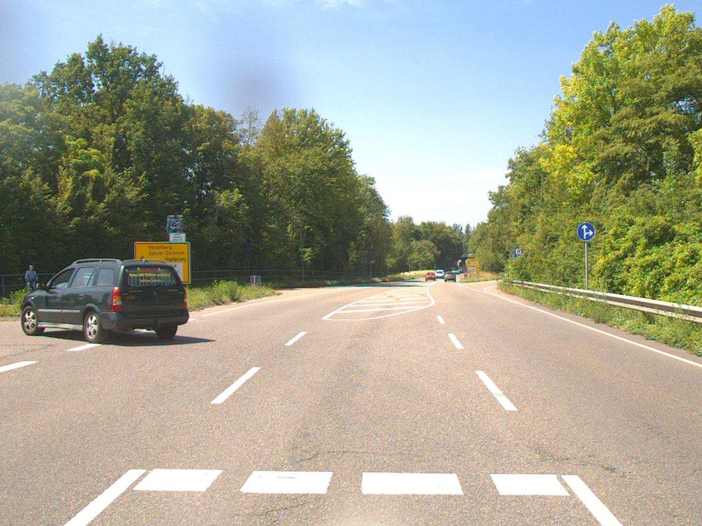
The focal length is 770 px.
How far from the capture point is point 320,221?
241 feet

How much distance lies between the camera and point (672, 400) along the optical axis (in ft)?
28.1

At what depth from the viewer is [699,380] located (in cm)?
1005

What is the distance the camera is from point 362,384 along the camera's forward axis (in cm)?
964

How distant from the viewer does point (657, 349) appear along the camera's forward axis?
13766mm

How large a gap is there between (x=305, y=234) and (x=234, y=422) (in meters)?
71.3

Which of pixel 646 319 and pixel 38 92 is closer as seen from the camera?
pixel 646 319

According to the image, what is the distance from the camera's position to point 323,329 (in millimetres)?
17756

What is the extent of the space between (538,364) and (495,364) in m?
0.64

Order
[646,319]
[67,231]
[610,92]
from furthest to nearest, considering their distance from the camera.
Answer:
[67,231]
[610,92]
[646,319]

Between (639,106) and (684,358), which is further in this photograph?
(639,106)

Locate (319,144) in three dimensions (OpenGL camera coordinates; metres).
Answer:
(-3.00, 10.69, -73.46)

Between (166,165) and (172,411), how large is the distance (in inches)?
1922

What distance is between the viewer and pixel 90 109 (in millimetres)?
48166

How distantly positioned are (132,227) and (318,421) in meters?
40.6

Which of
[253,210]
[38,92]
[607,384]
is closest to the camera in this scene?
[607,384]

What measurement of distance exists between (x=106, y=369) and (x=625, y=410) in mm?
6919

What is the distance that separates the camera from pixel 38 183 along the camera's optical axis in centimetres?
3882

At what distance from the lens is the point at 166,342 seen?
14783 mm

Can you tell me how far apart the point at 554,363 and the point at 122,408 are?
21.8ft

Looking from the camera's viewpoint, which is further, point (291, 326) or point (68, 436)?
point (291, 326)

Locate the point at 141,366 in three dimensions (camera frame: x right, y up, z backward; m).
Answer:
(-2.96, -1.40, -11.17)

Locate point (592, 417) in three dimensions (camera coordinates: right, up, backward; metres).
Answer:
(2.39, -1.46, -7.56)
